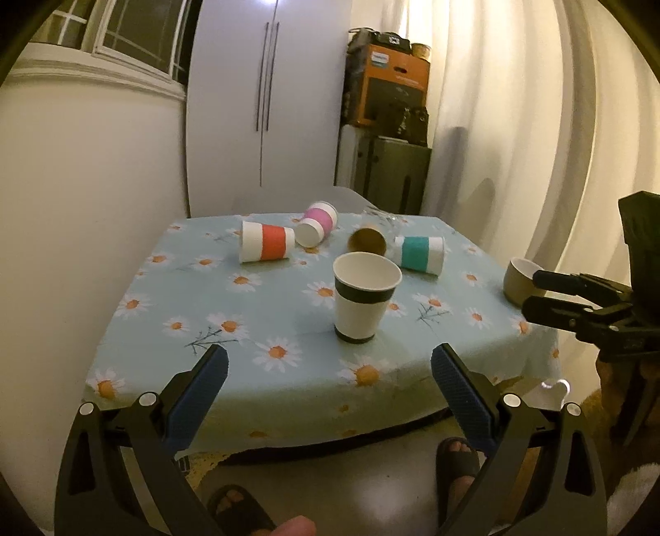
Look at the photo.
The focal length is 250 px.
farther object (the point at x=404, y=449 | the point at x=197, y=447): the point at x=404, y=449
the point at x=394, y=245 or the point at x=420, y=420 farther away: the point at x=420, y=420
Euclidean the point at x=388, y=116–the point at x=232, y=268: 1198 mm
